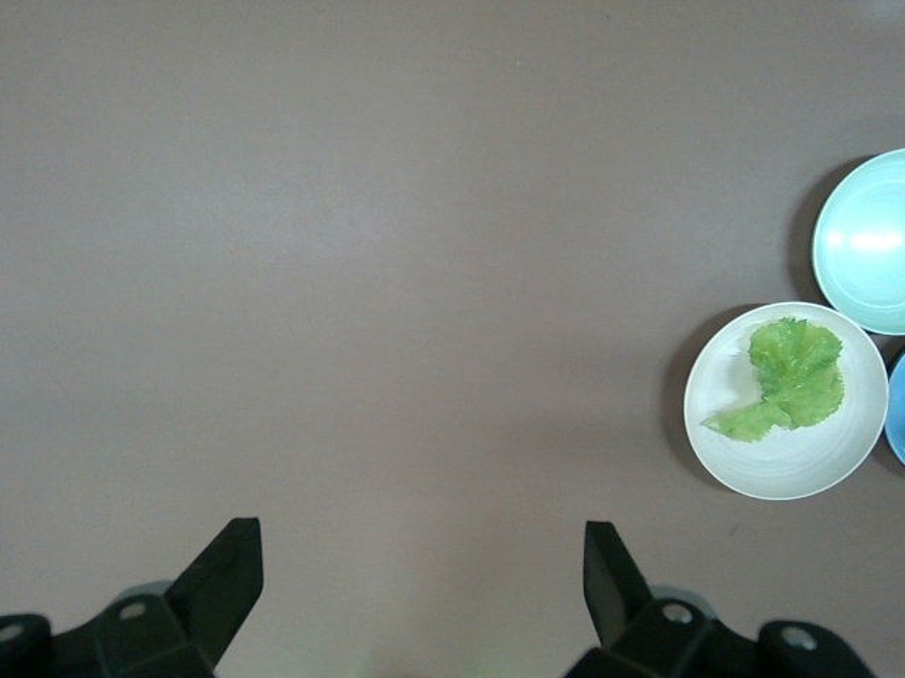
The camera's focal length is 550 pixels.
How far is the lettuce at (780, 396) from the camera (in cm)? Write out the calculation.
Real span ≈ 14.5 cm
Opposite edges: (756, 440), (820, 327)
Span in the image = √((820 - 756)² + (440 - 327)²) = 130 px
Distance = focal length × real span / span in the image = 550 × 14.5 / 130 = 61.3 cm
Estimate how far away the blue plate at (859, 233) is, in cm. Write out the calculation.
Real span ≈ 16.6 cm
Opposite edges: (858, 168), (858, 322)
Span in the image = 322 - 168 = 154 px
Distance = focal length × real span / span in the image = 550 × 16.6 / 154 = 59.3 cm
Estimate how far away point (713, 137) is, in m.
0.59
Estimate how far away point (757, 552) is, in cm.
65.9
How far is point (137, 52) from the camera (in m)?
0.59
